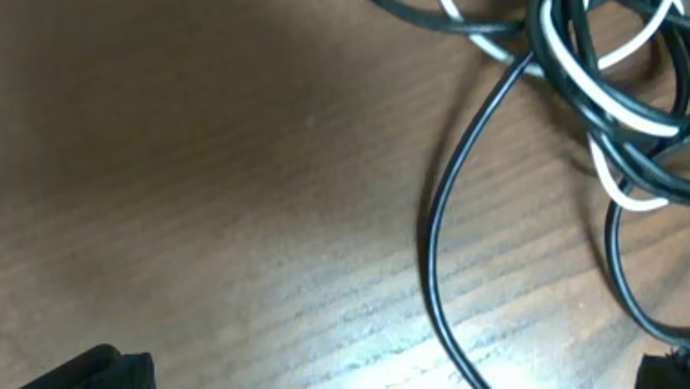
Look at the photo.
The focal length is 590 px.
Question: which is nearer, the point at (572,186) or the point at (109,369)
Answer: The point at (109,369).

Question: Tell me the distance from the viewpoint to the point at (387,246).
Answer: 20.0 centimeters.

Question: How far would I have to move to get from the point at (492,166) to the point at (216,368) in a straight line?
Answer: 11.4 centimeters.

